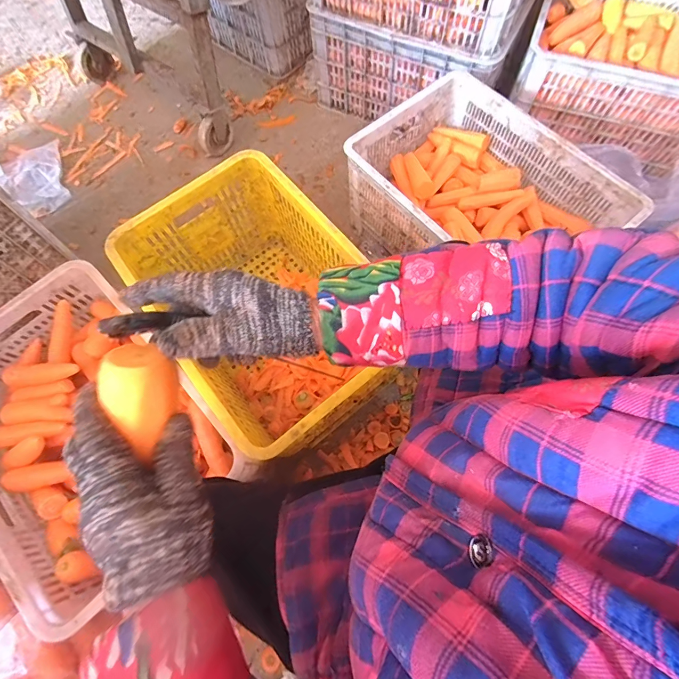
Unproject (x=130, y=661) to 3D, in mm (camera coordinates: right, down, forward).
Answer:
(-114, 175, 201)

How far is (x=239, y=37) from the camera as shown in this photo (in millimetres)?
1214

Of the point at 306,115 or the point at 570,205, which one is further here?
the point at 306,115

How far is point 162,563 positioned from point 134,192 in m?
1.196

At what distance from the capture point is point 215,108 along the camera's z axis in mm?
1010

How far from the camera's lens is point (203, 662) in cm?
21.1

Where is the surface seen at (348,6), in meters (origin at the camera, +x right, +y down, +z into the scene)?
(0.021, -0.812, 0.903)

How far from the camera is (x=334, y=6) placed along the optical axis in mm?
917

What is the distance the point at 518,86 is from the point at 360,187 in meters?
0.510

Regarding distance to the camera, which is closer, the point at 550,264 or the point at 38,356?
the point at 550,264

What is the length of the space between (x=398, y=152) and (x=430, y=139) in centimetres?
9.4

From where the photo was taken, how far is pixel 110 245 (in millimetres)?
700

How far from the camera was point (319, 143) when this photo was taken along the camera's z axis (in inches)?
45.34

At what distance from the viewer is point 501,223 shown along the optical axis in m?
0.852

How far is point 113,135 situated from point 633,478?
1520 millimetres

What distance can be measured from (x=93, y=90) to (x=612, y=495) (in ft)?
5.697

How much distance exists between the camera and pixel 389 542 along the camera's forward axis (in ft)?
0.741

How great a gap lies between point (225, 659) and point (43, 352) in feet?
2.548

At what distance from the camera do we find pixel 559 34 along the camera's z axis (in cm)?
105.1

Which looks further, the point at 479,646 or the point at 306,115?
the point at 306,115

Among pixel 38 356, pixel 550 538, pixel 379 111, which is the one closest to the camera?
pixel 550 538

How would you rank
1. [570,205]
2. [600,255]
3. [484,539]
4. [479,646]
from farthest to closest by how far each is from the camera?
[570,205] → [600,255] → [484,539] → [479,646]

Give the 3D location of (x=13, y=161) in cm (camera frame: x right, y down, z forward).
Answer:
(-102.6, -56.0, 116.5)
